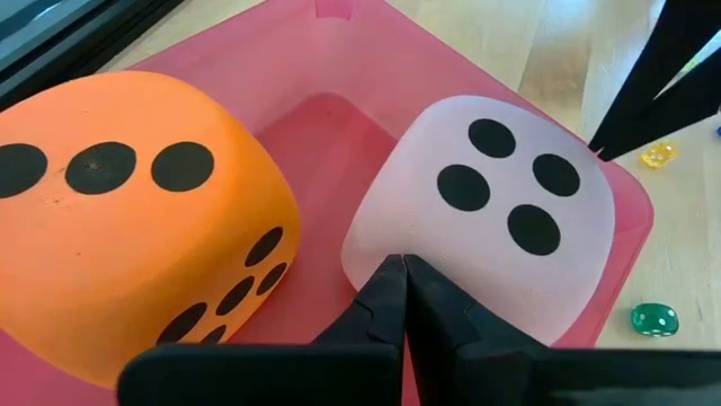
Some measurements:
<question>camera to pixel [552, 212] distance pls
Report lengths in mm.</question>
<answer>120 mm</answer>
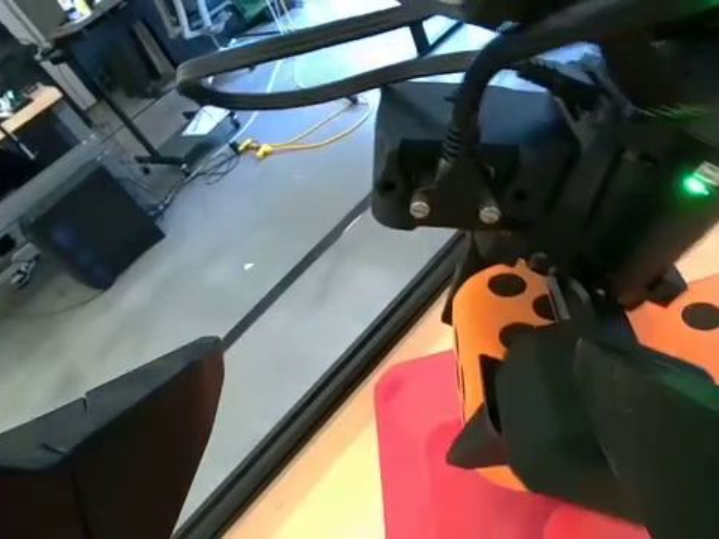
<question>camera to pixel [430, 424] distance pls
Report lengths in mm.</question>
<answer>357 mm</answer>
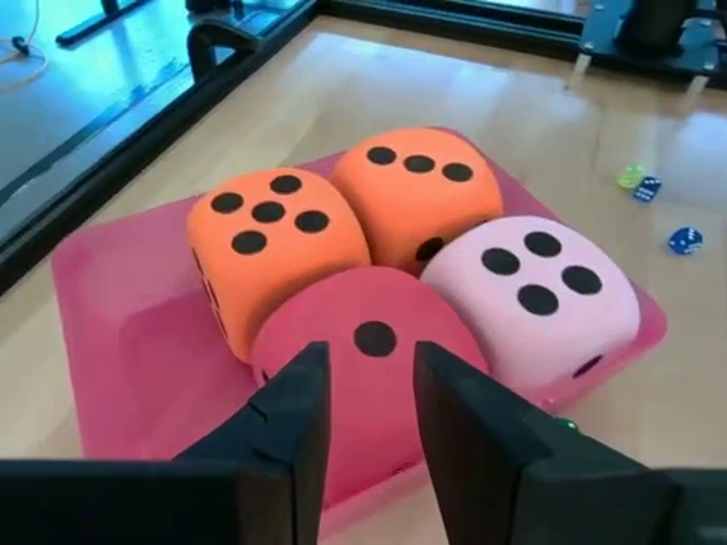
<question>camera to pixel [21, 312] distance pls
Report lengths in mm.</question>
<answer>305 mm</answer>
